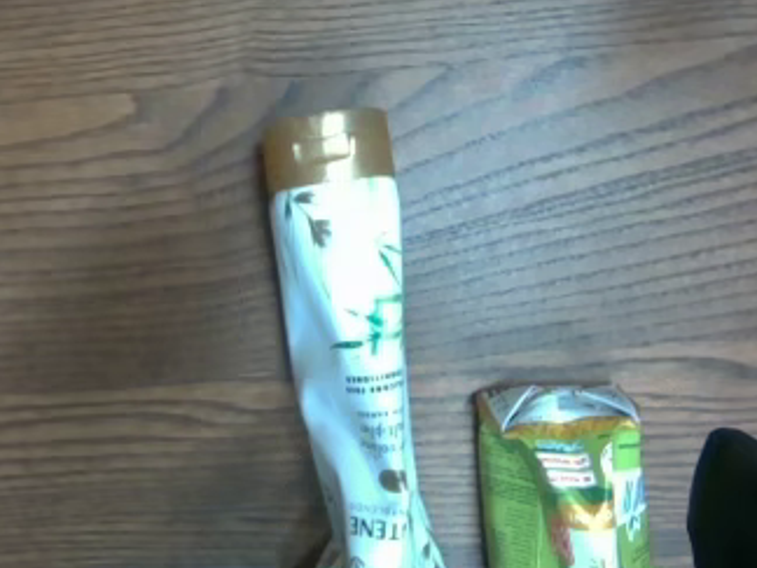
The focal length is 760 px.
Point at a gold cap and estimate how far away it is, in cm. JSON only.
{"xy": [330, 146], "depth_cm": 26.8}
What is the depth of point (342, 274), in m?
0.26
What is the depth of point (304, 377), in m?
0.28
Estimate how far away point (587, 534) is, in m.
0.25
